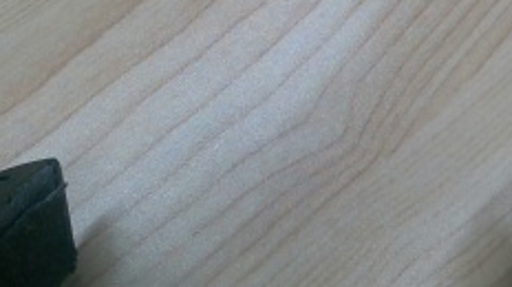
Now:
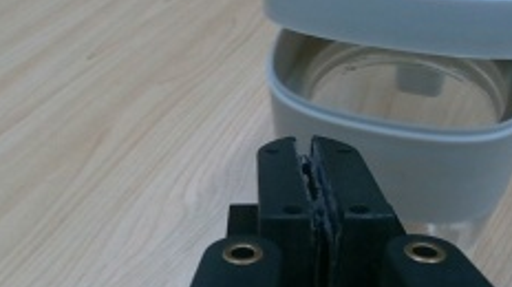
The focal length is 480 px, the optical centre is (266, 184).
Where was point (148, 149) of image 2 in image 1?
out of view
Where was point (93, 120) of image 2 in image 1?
out of view
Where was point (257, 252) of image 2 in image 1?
on the gripper
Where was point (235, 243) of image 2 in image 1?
on the gripper
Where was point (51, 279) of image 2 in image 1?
out of view
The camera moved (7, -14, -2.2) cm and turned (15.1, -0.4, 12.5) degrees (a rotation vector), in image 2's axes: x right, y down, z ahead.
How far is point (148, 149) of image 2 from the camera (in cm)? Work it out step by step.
Match in image 1: out of view, so can't triangulate
Depth by eye ≈ 26.3 cm
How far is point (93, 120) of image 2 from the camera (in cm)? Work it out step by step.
Match in image 1: out of view, so can't triangulate
Depth by eye ≈ 28.2 cm
